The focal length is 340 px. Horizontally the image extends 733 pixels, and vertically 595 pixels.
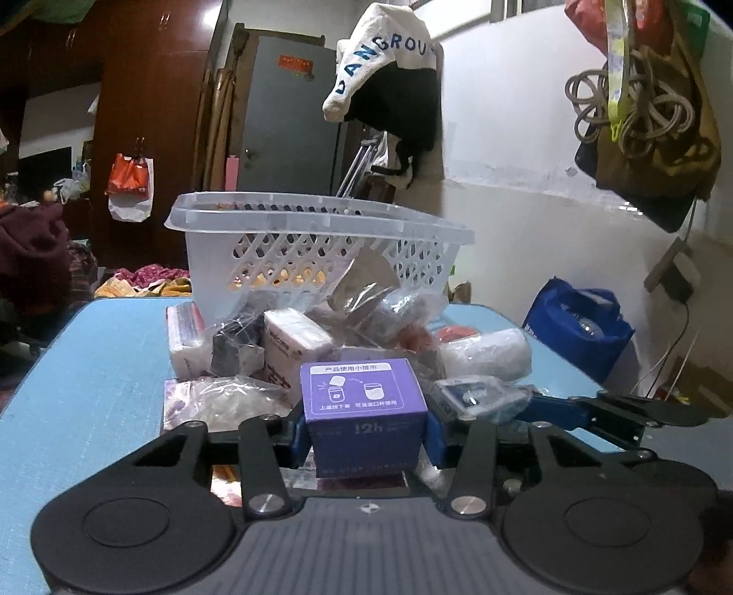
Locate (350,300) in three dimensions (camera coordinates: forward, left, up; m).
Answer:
(0.197, 0.009, 0.014)

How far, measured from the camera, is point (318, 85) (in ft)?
7.11

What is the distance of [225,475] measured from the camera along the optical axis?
0.467 feet

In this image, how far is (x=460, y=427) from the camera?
0.351 feet

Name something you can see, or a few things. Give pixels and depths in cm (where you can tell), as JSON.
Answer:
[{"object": "white carton", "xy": [292, 343], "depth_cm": 18.6}, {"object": "clear lattice basket", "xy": [315, 247]}, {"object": "white wrapped roll", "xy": [486, 353], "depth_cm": 23.6}, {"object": "purple box", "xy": [363, 403], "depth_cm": 13.1}]

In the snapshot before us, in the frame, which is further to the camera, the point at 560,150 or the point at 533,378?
the point at 560,150

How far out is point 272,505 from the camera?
0.06 m

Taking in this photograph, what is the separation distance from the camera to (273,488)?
67 mm

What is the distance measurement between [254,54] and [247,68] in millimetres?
132

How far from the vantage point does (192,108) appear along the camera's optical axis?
167.7cm

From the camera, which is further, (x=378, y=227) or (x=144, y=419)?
(x=378, y=227)

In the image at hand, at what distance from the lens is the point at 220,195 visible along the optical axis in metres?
0.35

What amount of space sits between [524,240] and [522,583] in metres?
1.00

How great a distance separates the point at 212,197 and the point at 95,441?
11.36 inches

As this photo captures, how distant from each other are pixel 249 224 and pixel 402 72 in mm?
1309

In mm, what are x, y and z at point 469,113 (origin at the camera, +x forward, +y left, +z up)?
(1038, -381, 774)

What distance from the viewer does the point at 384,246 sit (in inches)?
10.99

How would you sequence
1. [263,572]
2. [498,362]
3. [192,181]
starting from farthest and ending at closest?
[192,181] → [498,362] → [263,572]
